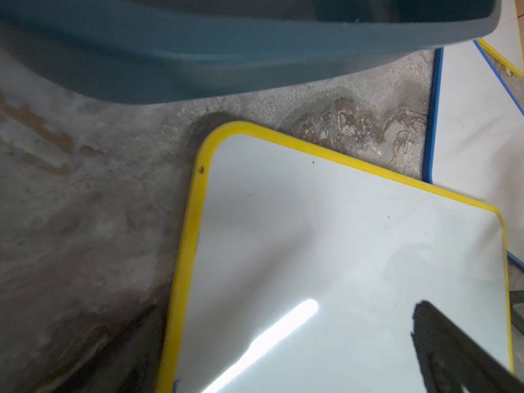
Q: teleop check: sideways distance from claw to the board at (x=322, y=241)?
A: That's 1.9 centimetres right.
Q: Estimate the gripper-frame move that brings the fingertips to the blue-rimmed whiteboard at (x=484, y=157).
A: You'd move 20.9 centimetres right, 2.8 centimetres down and 18.8 centimetres forward.
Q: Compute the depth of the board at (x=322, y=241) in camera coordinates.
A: Approximately 14.3 centimetres.
